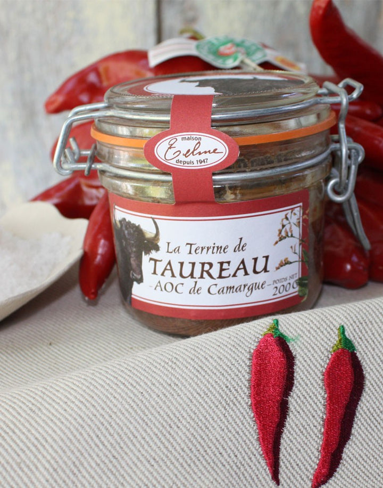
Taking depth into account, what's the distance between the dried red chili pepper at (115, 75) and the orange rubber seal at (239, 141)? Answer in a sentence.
The distance separating the dried red chili pepper at (115, 75) and the orange rubber seal at (239, 141) is roughly 11.8 cm.
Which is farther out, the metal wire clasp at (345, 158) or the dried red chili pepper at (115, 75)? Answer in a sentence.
Checking the metal wire clasp at (345, 158) against the dried red chili pepper at (115, 75), the farther from the camera turns out to be the dried red chili pepper.
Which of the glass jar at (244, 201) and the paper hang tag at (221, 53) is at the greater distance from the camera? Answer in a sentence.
Given the glass jar at (244, 201) and the paper hang tag at (221, 53), the farther one from the lens is the paper hang tag.
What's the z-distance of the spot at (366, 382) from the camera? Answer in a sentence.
Relative to the camera, the spot at (366, 382) sits at a depth of 25.6 cm.
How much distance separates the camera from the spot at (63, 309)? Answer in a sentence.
As far as I can tell, the spot at (63, 309) is 32.7 cm from the camera.
